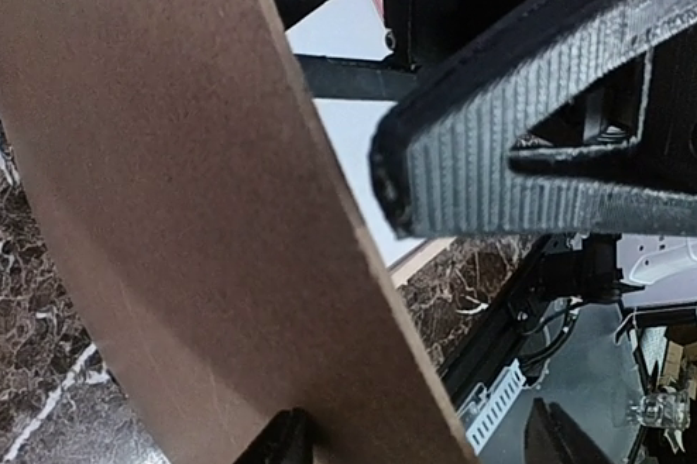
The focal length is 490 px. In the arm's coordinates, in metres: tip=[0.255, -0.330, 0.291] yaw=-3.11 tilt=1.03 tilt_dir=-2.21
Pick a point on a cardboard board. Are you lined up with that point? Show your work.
Cardboard board: pixel (230, 288)
Going straight down, the gripper lands at: (126, 346)
Offset right in the picture ≈ -0.036 m (measured in the arm's xy plane; from this camera angle, the point appears right of the landing spot)
Offset up in the picture ≈ 0.029 m
Picture right, in the arm's axes = (cos(yaw), sin(yaw)) = (cos(-3.11), sin(-3.11)) = (-1.000, -0.032)
Picture up, in the arm's axes = (-sin(yaw), cos(yaw)) = (0.032, -1.000)
Move = offset right * picture right + offset up * picture up = -0.036 * (-1.000, -0.032) + 0.029 * (0.032, -1.000) = (0.037, -0.028) m
New position = tip + move = (0.255, -0.330) + (0.037, -0.028) = (0.292, -0.358) m
Distance to move = sqrt(0.037^2 + (-0.028)^2) = 0.046 m
Lined up (within 0.02 m)? 0.046 >= 0.02, so no
